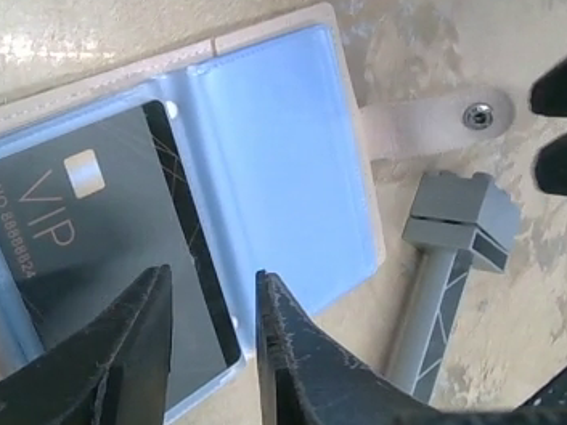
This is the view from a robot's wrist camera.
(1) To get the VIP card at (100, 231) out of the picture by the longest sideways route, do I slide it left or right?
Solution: right
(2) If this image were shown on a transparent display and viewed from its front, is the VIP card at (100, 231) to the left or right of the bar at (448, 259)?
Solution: left
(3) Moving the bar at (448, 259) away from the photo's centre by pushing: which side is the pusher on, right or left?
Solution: left
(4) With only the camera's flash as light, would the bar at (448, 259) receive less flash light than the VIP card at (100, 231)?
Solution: yes
